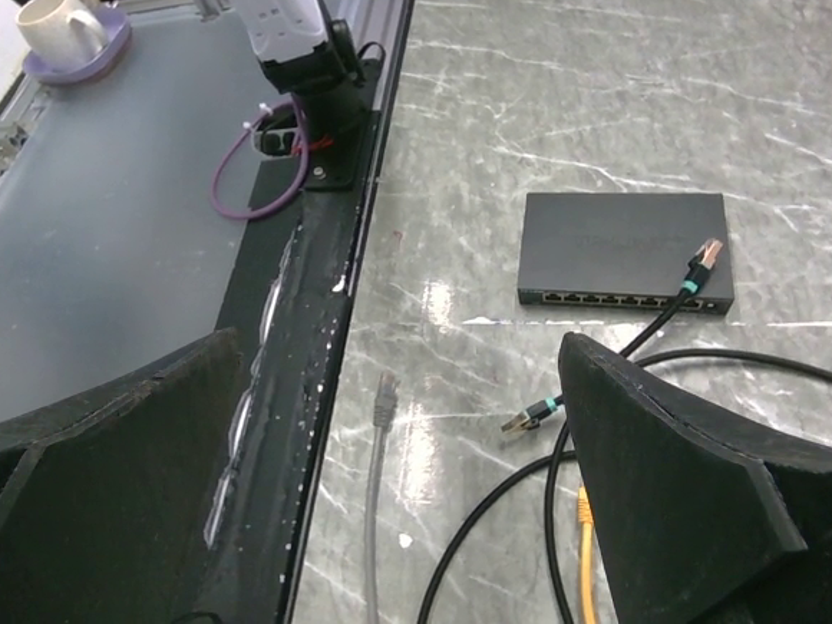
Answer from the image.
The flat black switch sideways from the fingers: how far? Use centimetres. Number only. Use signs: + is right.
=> +16.8
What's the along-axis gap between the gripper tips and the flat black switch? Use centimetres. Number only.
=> 23.0
